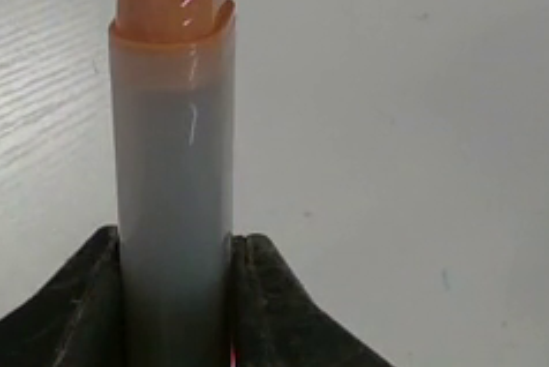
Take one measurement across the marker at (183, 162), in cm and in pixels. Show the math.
True size ~ 1.4 cm
Edges: (116, 162), (229, 162)
Size in the image = 229 - 116 = 113 px
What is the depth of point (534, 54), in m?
0.436
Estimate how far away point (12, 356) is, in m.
0.091
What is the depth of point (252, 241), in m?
0.134
